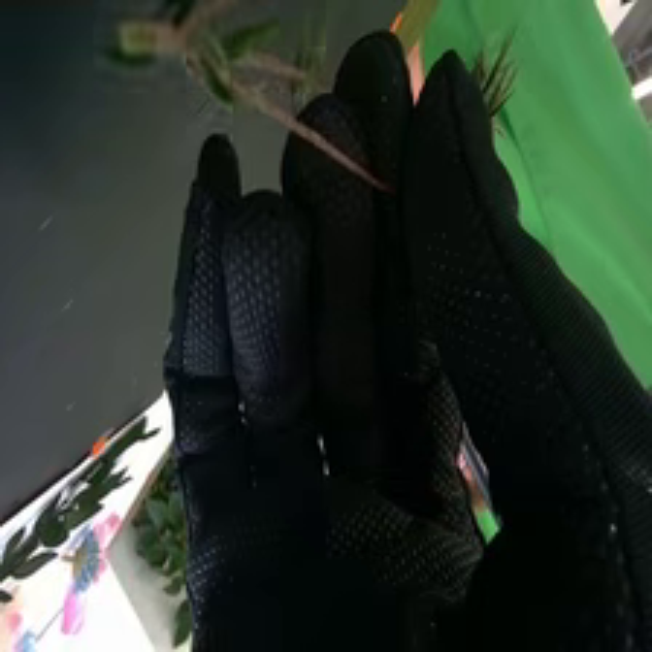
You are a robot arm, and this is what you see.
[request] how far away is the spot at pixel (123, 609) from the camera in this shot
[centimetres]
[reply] about 259.4 centimetres
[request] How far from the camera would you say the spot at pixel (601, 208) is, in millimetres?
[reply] about 1191 millimetres
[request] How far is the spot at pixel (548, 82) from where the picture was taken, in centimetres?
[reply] about 118.6 centimetres
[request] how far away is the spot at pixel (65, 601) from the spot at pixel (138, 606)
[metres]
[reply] about 2.852 metres
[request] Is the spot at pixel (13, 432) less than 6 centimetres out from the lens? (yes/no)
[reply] no
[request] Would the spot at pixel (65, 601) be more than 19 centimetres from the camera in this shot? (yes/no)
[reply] yes
